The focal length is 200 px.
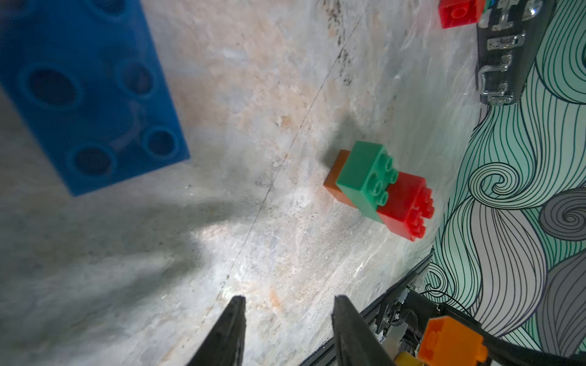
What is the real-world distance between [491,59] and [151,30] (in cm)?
52.4

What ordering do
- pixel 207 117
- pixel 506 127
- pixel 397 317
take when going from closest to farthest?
pixel 207 117 → pixel 397 317 → pixel 506 127

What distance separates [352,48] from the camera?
13.9cm

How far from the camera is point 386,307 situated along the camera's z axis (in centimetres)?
38.0

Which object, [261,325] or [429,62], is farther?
[429,62]

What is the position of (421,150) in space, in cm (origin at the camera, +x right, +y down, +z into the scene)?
(19.3, -4.9, 29.9)

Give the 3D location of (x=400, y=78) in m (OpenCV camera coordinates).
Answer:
(0.108, -0.098, 0.198)

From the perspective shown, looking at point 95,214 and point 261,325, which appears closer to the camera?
point 95,214

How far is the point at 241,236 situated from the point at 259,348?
10.0cm

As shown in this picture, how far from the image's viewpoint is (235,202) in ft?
0.36

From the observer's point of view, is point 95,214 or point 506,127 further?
point 506,127

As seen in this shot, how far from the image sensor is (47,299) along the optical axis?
6.9cm

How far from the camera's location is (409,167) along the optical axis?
0.926 ft

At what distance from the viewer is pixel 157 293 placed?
9.4 cm

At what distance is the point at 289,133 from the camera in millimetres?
122

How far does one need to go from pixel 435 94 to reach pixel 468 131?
1.075 ft

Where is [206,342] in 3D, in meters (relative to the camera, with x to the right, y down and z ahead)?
(-0.027, 0.047, 0.067)

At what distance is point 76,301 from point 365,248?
250 mm

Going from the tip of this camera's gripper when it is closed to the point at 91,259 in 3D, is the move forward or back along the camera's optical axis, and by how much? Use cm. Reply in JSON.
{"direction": "back", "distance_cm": 2.1}

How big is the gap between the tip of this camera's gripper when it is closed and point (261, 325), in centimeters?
7.7

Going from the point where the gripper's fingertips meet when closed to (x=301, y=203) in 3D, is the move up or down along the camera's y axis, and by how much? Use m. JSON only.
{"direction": "up", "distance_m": 0.039}

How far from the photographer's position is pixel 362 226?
0.23 meters

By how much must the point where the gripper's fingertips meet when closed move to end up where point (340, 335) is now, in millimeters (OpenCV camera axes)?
(20, 5, -13)

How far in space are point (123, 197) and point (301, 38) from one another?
109 millimetres

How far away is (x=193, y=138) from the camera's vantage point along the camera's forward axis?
87 mm

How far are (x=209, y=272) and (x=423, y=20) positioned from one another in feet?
0.90

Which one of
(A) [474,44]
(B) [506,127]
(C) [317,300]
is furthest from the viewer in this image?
(B) [506,127]
